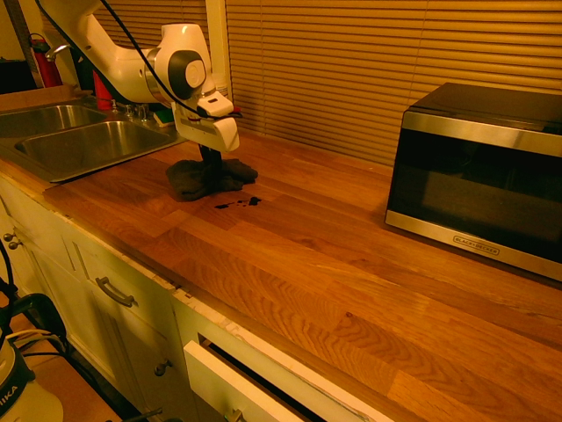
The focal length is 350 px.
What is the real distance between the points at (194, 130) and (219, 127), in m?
0.116
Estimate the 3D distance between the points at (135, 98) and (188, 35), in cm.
15.0
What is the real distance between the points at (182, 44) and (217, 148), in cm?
21.1
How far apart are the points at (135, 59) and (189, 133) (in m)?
0.227
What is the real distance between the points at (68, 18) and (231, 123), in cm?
31.6
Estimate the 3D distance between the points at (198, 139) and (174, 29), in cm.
23.3
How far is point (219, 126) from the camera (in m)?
0.700
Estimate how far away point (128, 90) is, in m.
0.624
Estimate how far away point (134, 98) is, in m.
0.637
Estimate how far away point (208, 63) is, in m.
0.691
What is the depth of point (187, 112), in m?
0.724
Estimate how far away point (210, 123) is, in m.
0.709
